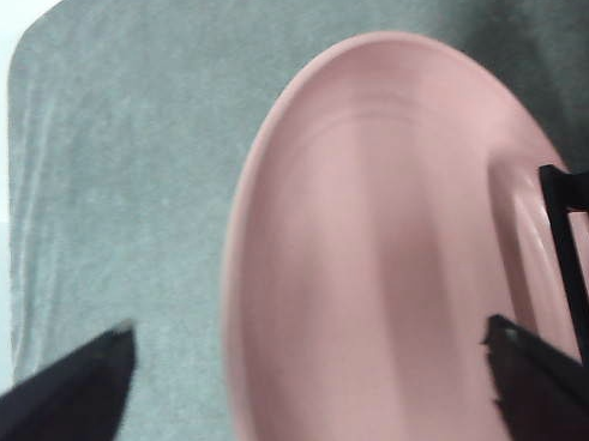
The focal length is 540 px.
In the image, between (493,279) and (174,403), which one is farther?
(174,403)

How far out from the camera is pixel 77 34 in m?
0.579

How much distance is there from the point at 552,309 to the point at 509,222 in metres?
0.039

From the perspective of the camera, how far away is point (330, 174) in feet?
0.594

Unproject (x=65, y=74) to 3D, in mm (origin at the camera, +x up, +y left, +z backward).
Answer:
(155, 243, -585)

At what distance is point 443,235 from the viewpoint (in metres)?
0.216

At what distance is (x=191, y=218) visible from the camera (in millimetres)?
439

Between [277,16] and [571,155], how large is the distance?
23.7 centimetres

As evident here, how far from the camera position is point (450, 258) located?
0.707ft

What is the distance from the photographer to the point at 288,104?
15.7 cm

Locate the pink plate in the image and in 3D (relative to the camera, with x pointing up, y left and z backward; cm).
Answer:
[400,277], at (-2.1, -3.8, -19.7)

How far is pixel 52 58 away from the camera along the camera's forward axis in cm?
60.7

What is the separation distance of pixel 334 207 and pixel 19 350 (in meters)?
0.514

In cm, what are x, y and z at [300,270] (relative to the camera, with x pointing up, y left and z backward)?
(-1.5, -0.2, -16.6)

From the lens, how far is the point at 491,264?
0.224m

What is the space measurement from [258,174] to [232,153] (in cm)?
27.5

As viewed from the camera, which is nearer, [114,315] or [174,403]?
[174,403]

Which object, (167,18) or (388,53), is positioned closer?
(388,53)
